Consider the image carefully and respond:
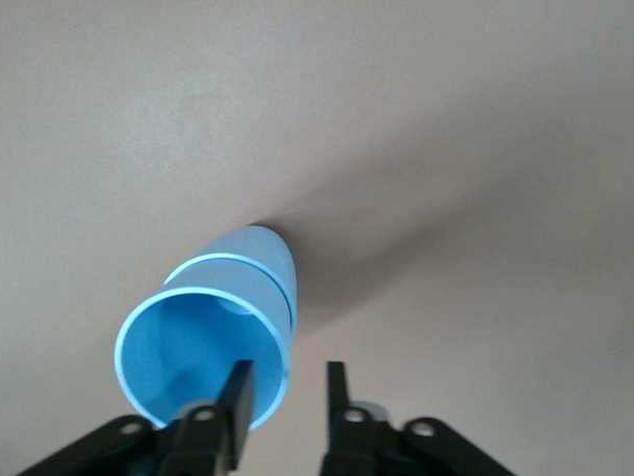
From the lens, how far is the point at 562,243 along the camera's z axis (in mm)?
324

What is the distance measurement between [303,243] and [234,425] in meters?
0.207

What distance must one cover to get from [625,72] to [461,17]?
0.130 m

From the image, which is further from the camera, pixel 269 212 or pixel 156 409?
pixel 269 212

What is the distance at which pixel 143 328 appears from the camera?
0.605ft

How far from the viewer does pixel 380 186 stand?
0.312 meters

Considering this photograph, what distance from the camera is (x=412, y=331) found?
34.3cm

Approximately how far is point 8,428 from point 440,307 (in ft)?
1.330

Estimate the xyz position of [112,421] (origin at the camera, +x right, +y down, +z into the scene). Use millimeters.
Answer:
(-57, 51, 110)

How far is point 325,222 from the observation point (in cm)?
31.9

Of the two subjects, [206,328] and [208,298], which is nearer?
[206,328]

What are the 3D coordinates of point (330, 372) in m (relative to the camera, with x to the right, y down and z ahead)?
(0.005, 0.049, 0.147)

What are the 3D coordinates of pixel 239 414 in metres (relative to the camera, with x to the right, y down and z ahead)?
(-0.026, 0.059, 0.132)

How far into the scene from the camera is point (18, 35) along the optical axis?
11.22 inches

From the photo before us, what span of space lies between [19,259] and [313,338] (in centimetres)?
25.2

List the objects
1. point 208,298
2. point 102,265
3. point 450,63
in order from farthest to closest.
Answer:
1. point 102,265
2. point 450,63
3. point 208,298

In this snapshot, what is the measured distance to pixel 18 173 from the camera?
0.309 metres

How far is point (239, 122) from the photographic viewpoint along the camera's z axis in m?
0.300

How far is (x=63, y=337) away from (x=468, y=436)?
37.4 centimetres

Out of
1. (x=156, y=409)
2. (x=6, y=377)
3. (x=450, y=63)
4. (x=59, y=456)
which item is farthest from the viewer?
(x=6, y=377)

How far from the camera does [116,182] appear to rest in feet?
1.020

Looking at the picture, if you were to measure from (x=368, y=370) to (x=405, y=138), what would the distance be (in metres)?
0.200
